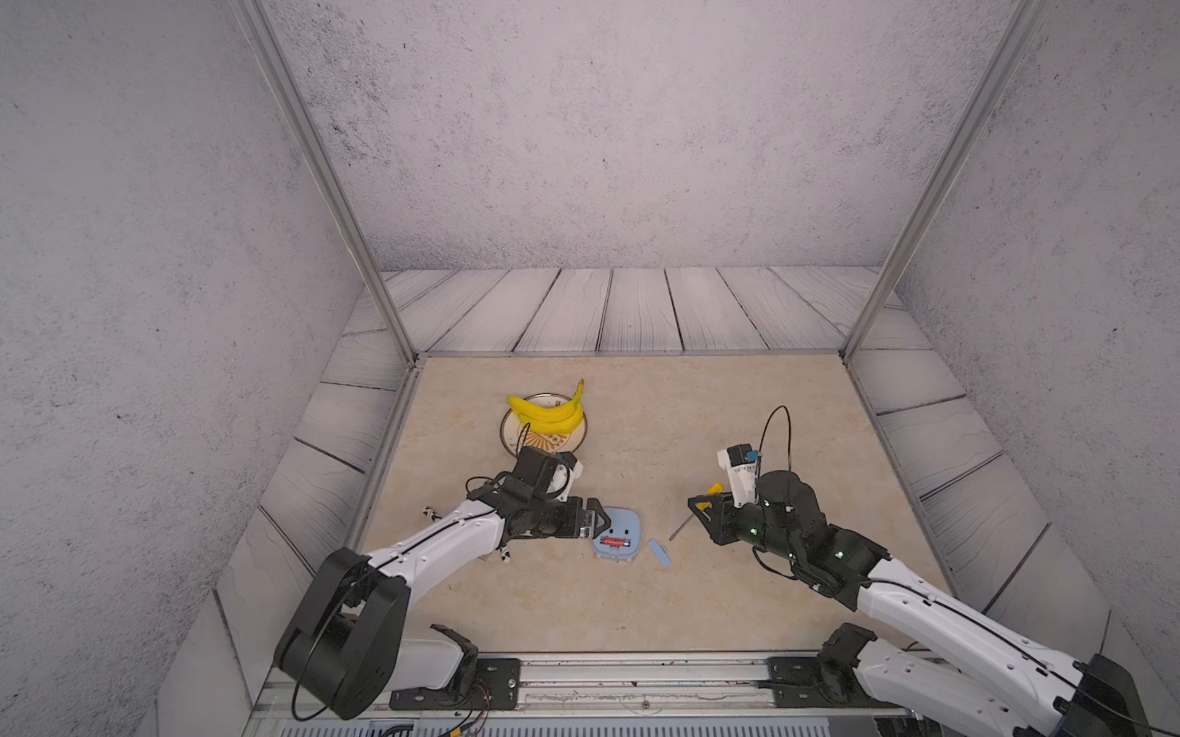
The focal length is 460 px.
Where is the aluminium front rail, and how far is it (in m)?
(740, 688), 0.750 m
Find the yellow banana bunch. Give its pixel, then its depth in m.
(557, 419), 1.041 m
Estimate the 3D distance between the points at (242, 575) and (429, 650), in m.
0.350
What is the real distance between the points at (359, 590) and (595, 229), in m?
0.805
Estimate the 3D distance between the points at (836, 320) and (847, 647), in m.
0.808
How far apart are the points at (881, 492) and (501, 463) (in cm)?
81.4
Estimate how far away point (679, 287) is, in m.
1.122
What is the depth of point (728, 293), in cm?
113.3
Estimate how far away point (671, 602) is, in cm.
83.4
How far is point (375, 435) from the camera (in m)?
1.110
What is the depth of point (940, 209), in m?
0.934
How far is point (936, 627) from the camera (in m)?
0.481
